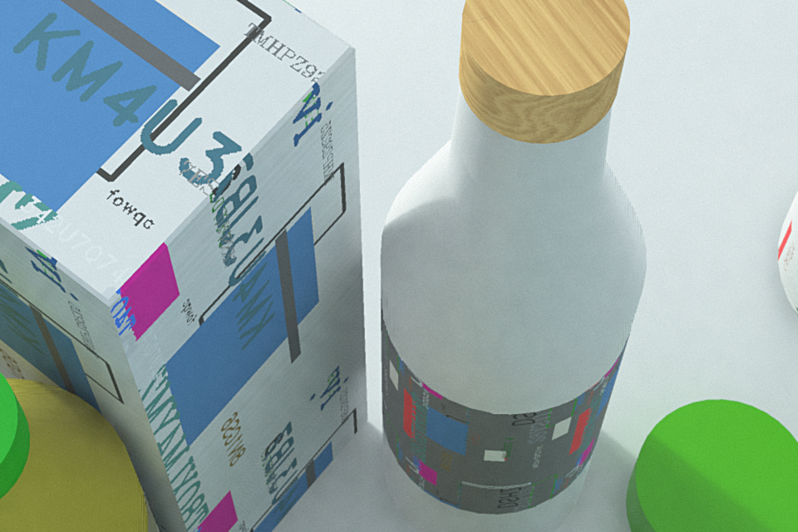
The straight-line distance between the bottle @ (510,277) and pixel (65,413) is 101 mm.
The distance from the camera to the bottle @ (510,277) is 365 mm.
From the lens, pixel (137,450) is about 406 mm away.
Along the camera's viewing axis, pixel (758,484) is 496 mm out.
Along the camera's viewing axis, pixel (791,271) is 531 mm out.
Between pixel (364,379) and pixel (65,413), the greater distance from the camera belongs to pixel (364,379).
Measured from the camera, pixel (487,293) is 370 mm away.
